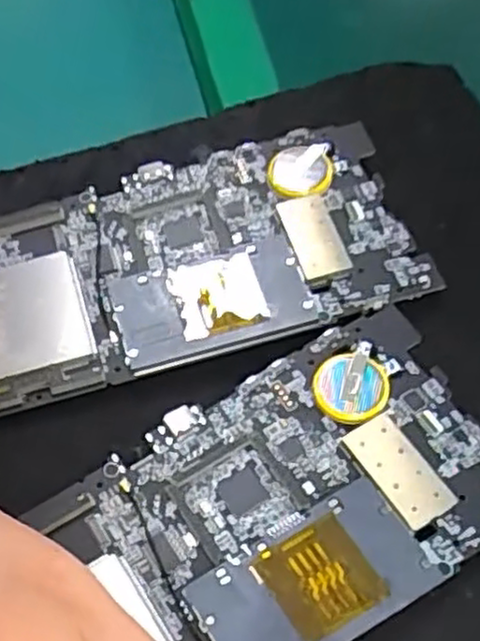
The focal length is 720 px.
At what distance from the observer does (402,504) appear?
192 mm

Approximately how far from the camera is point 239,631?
6.78 inches

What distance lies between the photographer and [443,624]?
18.5cm

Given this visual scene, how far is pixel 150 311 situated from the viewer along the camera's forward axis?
22.1 centimetres

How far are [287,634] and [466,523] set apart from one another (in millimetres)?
55

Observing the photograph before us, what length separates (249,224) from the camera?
0.242m

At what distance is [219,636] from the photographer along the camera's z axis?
0.566 feet

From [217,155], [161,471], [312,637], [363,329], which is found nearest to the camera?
[312,637]

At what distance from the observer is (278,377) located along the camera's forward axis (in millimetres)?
211

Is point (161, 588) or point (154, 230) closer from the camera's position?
point (161, 588)

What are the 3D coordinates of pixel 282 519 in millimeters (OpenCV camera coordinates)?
(11, 54, 191)

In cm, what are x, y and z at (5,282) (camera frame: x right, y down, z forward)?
(-7.6, -1.2, 22.8)

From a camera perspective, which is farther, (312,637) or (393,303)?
(393,303)

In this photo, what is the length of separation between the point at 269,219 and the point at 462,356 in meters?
0.072

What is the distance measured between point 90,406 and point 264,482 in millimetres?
56

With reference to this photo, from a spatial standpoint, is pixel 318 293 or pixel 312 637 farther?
pixel 318 293

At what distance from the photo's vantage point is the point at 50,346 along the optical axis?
0.216 meters

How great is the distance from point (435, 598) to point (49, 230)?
0.161 metres

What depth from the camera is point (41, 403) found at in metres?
0.209

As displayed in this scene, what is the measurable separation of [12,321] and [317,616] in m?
0.125

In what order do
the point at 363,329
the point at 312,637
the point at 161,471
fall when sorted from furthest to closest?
the point at 363,329 > the point at 161,471 > the point at 312,637

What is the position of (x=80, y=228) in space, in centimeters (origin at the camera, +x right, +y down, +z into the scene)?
(-5.4, -2.9, 24.1)

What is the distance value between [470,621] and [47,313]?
14.7cm
